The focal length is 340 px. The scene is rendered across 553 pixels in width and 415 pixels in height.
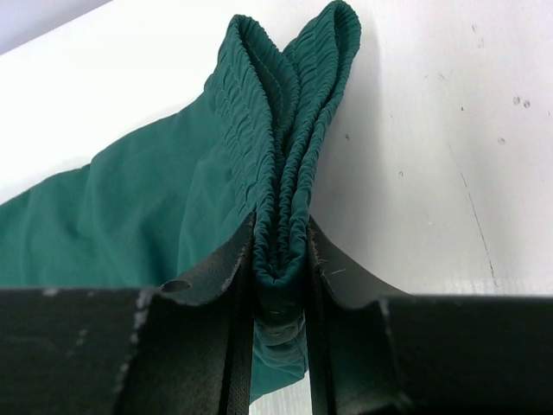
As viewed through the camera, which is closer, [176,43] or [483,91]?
[483,91]

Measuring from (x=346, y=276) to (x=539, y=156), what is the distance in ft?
0.763

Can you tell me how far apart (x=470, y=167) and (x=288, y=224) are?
185 millimetres

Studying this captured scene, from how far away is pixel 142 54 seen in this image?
41.4cm

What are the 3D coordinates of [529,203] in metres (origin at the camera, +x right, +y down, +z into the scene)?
(0.172, -0.001, 0.235)

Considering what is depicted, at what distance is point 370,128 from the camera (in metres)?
0.293

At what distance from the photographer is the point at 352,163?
29.0cm

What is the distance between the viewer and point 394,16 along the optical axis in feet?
1.032

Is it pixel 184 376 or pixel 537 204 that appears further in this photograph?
pixel 537 204

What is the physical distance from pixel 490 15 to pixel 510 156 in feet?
0.428

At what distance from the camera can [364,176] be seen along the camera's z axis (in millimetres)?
283

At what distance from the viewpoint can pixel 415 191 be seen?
0.265 meters

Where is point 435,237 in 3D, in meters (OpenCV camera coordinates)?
(0.112, 0.025, 0.251)

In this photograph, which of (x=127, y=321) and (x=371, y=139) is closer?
(x=127, y=321)

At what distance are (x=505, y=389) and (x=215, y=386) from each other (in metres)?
0.053

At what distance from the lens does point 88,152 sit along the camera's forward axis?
412 millimetres

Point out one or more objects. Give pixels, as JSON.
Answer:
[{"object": "doubled elastic waistband", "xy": [285, 104]}]

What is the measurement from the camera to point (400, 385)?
0.115 feet
